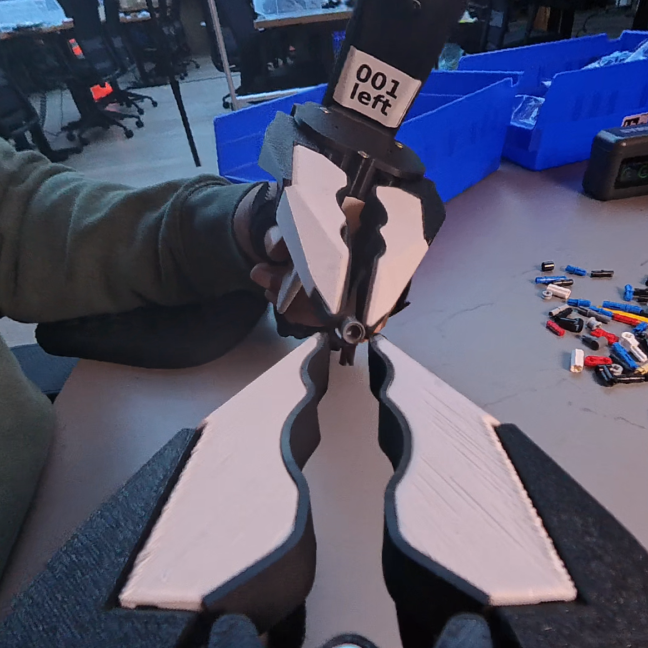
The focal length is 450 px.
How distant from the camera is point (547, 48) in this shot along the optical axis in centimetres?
69.1

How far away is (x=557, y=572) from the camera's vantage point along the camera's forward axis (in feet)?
0.196

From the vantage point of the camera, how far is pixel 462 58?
0.671 m

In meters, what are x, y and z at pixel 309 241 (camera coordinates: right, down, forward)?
(-0.004, -0.028, 0.168)

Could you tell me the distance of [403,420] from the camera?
95 millimetres

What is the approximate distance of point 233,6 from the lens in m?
2.737

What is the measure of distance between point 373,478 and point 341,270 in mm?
123

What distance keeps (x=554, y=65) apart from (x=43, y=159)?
0.700 meters

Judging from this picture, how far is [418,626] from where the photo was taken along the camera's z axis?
161 mm

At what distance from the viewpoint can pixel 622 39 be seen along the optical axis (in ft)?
2.335

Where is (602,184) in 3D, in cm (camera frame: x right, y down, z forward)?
(29.2, -13.9, 46.7)

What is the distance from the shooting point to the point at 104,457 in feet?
0.874

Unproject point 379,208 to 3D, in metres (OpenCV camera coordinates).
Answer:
(0.027, -0.050, 0.209)

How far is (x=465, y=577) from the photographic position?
60mm
